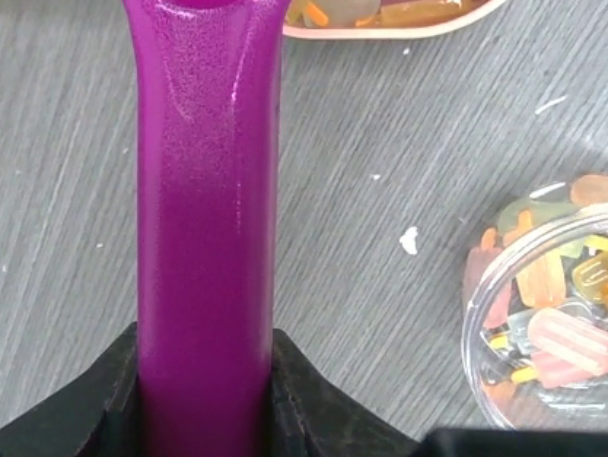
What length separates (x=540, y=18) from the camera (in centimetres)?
22.2

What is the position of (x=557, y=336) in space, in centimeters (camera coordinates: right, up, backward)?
(8.8, -3.8, -23.4)

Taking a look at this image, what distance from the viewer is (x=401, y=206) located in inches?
9.57

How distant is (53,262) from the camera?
276 millimetres

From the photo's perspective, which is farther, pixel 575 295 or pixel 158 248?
pixel 575 295

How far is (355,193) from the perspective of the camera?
9.64 inches

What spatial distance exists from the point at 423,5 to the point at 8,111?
0.176 metres

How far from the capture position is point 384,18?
210 millimetres

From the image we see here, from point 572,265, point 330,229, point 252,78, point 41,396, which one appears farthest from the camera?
point 41,396

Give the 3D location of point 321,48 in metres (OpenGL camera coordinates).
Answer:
(0.005, 0.065, -0.236)

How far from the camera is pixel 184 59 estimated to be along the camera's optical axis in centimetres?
9.5

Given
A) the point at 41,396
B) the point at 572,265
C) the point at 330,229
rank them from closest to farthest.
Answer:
1. the point at 572,265
2. the point at 330,229
3. the point at 41,396

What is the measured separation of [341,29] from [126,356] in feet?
0.403

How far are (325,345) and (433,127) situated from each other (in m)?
0.095

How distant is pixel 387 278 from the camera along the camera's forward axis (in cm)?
25.0

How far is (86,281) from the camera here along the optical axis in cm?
27.5

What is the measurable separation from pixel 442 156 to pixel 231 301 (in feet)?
0.506

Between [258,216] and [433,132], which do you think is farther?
[433,132]

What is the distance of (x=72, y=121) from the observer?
259 mm

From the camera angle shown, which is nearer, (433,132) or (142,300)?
(142,300)

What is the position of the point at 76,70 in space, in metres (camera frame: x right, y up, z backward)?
(-0.094, 0.065, -0.254)

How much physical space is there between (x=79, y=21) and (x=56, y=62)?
2.0 centimetres

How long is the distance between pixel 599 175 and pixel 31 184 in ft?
0.732
